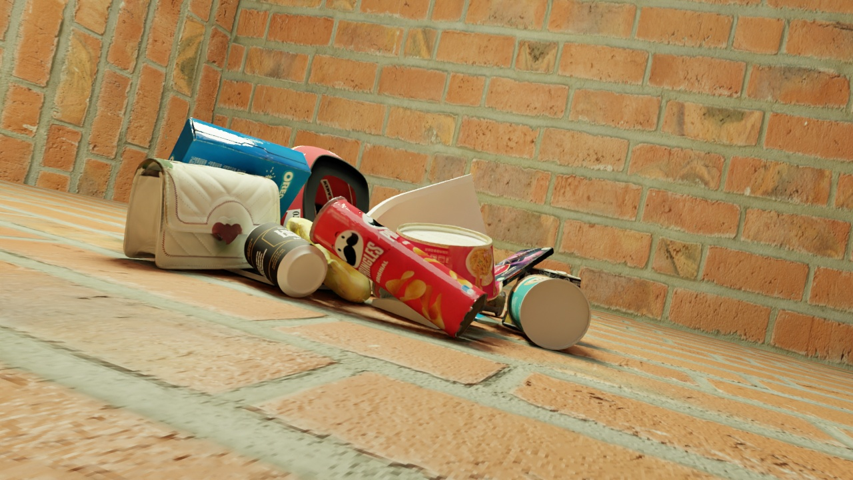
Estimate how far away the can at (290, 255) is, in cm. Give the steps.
Edges: (250, 233), (320, 286)
Physical size parallel to the image plane ≈ 11.9 cm
Size in the image = √((320 − 250)² + (286 − 233)²) = 88 px
Focal length ≈ 610 px
Distance from the camera = focal length × physical size ÷ size in the image = 610 × 11.9 ÷ 88 = 82.5 cm
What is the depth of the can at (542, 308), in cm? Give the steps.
Edges: (504, 318), (590, 317)
Physical size parallel to the image plane ≈ 13.1 cm
Size in the image = √((590 − 504)² + (318 − 317)²) = 86 px
Distance from the camera = focal length × physical size ÷ size in the image = 610 × 13.1 ÷ 86 = 92.9 cm
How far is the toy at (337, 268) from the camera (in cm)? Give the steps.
Edges: (286, 221), (365, 301)
Physical size parallel to the image plane ≈ 16.7 cm
Size in the image = √((365 − 286)² + (301 − 221)²) = 112 px
Distance from the camera = focal length × physical size ÷ size in the image = 610 × 16.7 ÷ 112 = 91.0 cm
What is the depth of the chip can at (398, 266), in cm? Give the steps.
Edges: (317, 213), (474, 319)
Physical size parallel to the image plane ≈ 23.8 cm
Size in the image = √((474 − 317)² + (319 − 213)²) = 189 px
Distance from the camera = focal length × physical size ÷ size in the image = 610 × 23.8 ÷ 189 = 76.8 cm
